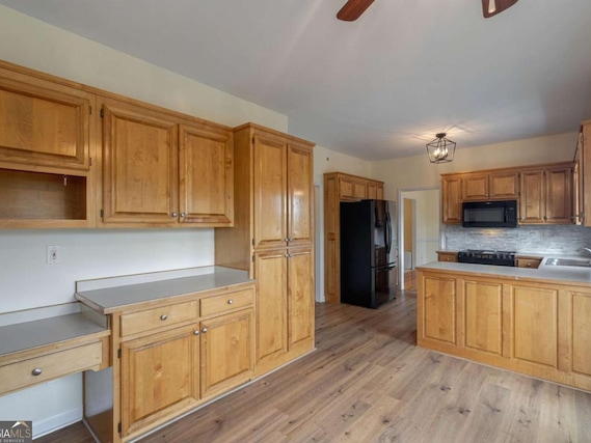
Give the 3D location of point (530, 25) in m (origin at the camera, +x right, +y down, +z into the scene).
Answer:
(1.56, -1.30, 1.95)

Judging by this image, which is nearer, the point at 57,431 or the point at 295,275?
the point at 57,431

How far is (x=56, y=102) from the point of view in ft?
5.79

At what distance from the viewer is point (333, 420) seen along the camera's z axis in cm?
208

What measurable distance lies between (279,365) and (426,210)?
6.41 m

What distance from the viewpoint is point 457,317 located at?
118 inches

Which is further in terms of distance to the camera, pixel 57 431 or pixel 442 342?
pixel 442 342

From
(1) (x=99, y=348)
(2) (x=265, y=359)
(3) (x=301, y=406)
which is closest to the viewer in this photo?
(1) (x=99, y=348)

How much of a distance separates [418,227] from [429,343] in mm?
4988

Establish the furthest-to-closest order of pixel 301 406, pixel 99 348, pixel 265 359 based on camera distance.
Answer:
1. pixel 265 359
2. pixel 301 406
3. pixel 99 348

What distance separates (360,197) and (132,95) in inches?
157

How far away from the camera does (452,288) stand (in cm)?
302

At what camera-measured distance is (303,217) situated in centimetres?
306

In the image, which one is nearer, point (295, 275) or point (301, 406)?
point (301, 406)

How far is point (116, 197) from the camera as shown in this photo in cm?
200

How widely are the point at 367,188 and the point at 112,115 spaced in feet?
14.5

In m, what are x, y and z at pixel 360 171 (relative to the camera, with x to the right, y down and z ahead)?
(1.36, -1.03, 6.11)

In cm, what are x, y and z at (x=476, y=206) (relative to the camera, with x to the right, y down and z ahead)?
(290, -23, 472)

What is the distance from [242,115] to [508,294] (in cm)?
311

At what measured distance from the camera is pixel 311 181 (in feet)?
10.4

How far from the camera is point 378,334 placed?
3.65 m

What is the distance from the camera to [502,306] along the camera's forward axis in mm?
2740

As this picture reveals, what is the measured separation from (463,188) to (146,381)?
5057 millimetres
